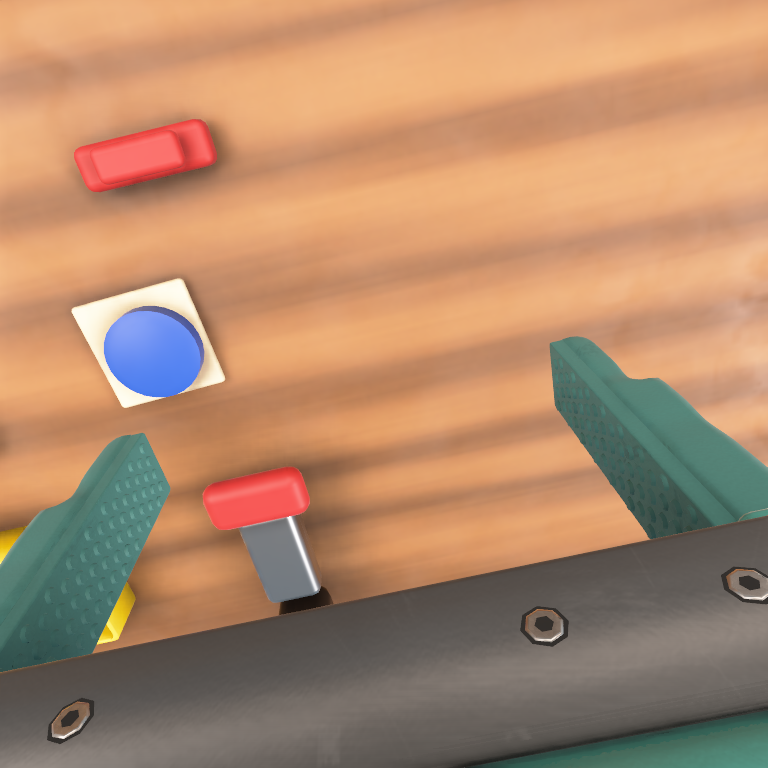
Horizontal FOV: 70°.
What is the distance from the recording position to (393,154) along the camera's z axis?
9.44 inches

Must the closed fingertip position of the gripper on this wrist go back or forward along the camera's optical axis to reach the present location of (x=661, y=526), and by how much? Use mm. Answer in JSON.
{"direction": "back", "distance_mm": 56}

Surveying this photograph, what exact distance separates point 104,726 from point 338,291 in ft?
0.730

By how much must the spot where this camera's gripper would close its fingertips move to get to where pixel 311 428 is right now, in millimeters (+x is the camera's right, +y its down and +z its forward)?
(-30, 14, 143)

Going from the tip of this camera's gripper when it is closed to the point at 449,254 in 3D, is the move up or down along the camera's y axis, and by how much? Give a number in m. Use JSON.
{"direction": "up", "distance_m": 0.071}

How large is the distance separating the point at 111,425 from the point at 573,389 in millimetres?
244

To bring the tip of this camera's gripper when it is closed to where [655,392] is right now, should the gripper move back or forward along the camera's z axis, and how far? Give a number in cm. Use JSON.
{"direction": "back", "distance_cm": 4.0}

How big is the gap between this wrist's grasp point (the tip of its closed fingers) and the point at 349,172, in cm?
13.6

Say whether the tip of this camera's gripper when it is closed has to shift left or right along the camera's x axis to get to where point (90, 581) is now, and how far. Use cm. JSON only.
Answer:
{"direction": "left", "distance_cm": 5.2}

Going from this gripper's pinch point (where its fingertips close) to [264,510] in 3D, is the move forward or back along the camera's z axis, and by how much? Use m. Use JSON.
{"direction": "forward", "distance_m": 0.114}

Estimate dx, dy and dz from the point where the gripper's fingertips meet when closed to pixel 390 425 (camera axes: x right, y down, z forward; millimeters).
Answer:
(12, 13, 146)

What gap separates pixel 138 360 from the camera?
0.847ft

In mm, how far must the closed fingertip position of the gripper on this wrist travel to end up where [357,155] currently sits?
139

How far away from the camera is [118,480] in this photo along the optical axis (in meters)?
0.132

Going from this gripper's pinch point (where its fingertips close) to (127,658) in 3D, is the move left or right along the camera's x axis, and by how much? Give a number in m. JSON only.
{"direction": "left", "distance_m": 0.021}

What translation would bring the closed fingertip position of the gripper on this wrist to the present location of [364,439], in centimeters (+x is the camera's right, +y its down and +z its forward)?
(-0.2, 2.1, 14.8)

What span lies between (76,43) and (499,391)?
0.788ft

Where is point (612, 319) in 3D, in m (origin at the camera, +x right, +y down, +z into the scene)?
(0.116, -0.033, 0.280)

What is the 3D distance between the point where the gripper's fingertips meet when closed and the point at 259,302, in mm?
132

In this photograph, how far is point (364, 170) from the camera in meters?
0.242
